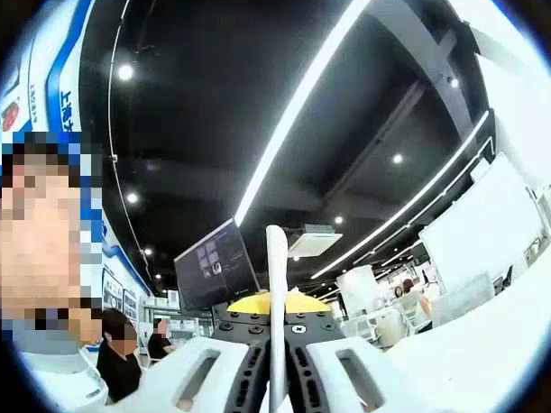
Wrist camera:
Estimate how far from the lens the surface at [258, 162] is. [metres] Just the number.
1.94
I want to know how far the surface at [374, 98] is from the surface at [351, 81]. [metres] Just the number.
0.43
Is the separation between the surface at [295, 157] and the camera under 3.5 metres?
Yes
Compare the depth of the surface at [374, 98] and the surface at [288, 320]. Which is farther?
surface at [374, 98]
